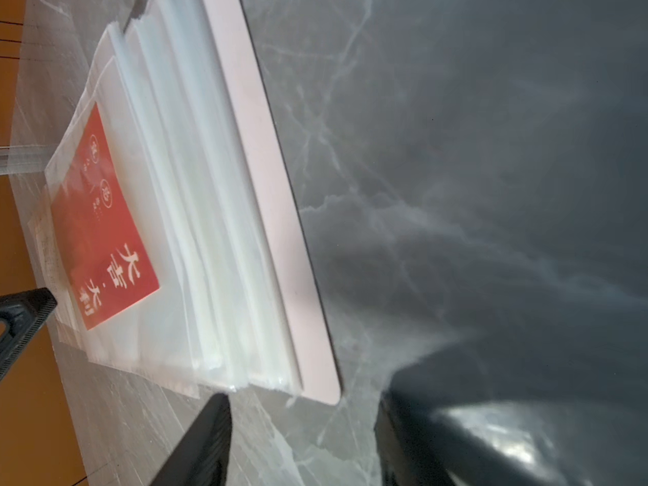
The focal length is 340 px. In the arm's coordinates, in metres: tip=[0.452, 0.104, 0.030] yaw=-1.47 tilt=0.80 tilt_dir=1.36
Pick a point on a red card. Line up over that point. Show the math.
Red card: at (99, 241)
Spot straight below the gripper: (345, 378)
Error right in the picture ≈ -0.175 m
Error up in the picture ≈ 0.006 m
Picture right, in the arm's axes = (cos(yaw), sin(yaw)) = (cos(-1.47), sin(-1.47)) = (0.101, -0.995)
Picture up, in the arm's axes = (-sin(yaw), cos(yaw)) = (0.995, 0.101)
Move = error right · picture right + error up · picture up = -0.175 · (0.101, -0.995) + 0.006 · (0.995, 0.101) = (-0.012, 0.175) m
Target = tip + move = (0.452, 0.104) + (-0.012, 0.175) = (0.440, 0.279) m
Distance to move = √((-0.012)² + 0.175²) = 0.175 m
Lined up before the move (within 0.02 m)? 0.175 ≥ 0.02, so no
